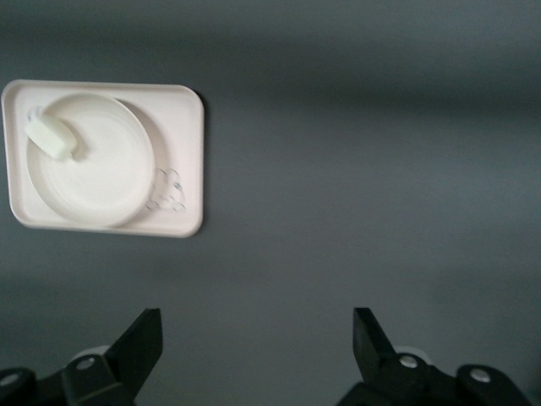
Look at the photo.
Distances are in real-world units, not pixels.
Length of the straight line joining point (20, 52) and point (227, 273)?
17.9 inches.

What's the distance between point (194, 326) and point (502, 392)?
19.8 inches.

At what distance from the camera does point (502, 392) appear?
3.5 inches.

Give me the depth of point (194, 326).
20.9 inches.

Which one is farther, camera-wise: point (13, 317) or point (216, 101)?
Point (13, 317).

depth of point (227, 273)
20.2 inches.

